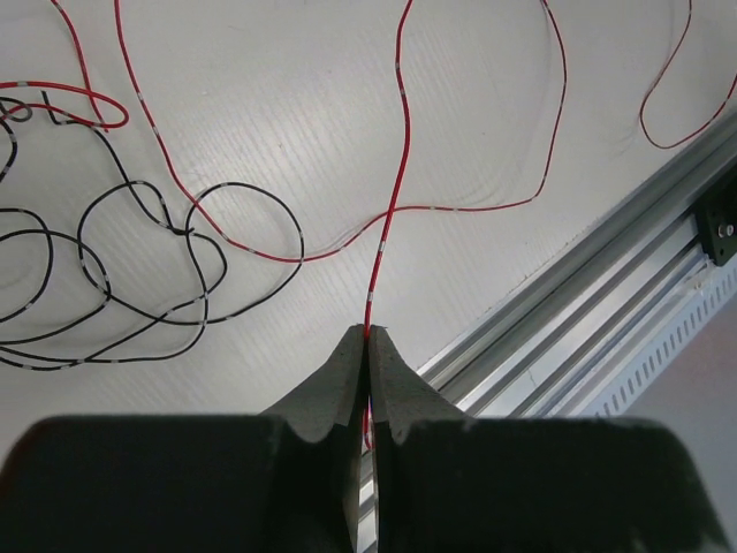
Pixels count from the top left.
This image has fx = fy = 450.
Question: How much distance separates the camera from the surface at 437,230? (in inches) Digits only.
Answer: 10.8

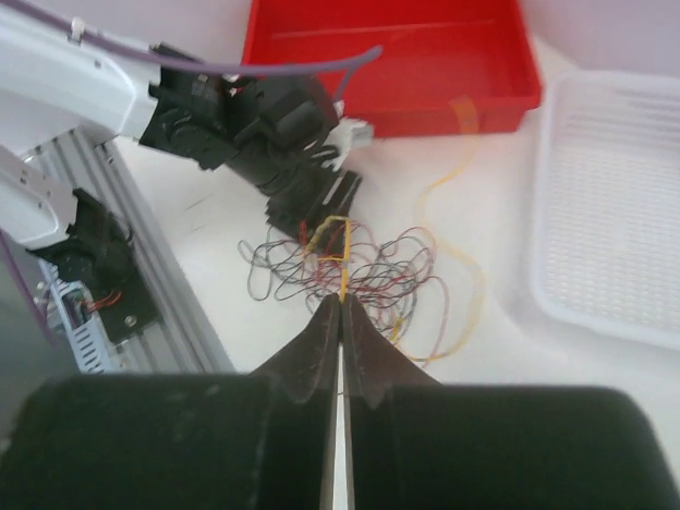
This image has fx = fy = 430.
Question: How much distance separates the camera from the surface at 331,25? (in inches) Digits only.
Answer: 30.6

